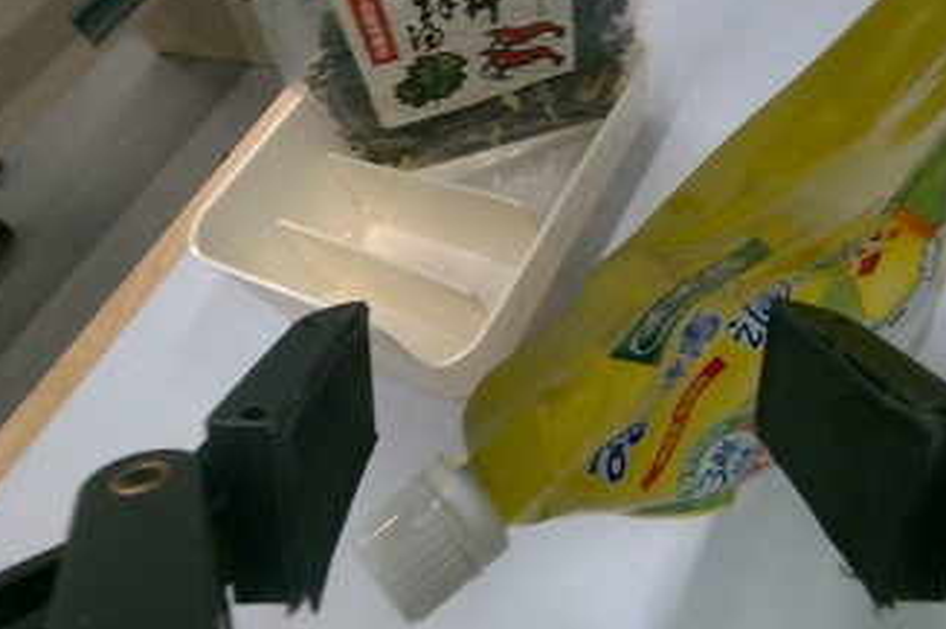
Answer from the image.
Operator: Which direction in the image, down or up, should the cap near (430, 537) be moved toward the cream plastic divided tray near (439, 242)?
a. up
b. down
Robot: a. up
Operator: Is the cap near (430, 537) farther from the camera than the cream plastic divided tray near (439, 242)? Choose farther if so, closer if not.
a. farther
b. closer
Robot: b. closer
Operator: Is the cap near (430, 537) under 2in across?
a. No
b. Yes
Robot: b. Yes
